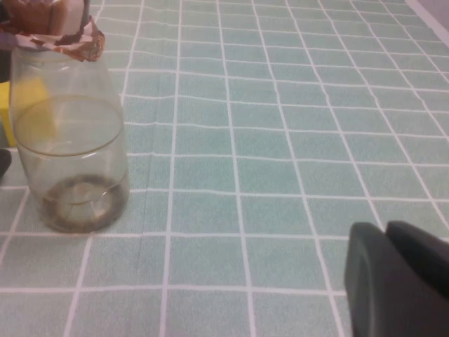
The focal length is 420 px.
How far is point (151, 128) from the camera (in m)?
0.411
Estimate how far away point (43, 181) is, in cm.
27.2
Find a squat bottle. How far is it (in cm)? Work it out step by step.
Location: (70, 140)
Edges: (17, 143), (125, 135)
Apparent span = √((125 - 17)² + (143 - 135)²) = 108 px
True span ≈ 6.5 cm
Depth = focal length × true span / apparent span = 420 × 6.5 / 108 = 25.3 cm
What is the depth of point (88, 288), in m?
0.264
